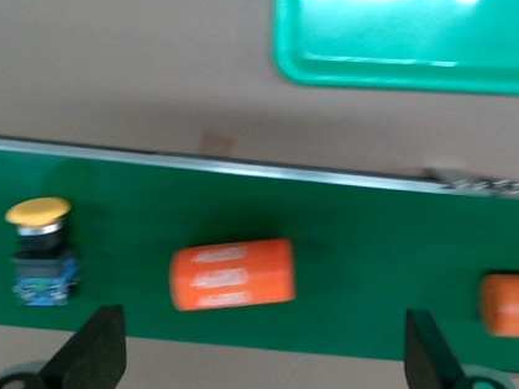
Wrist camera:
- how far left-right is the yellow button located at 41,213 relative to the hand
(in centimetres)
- left 17.8 centimetres
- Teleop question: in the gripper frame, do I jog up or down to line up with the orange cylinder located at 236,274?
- down
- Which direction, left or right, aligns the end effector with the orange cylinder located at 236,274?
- left
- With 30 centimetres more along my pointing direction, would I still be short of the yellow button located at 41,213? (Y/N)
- N
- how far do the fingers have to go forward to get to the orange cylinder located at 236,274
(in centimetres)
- 17.1 centimetres
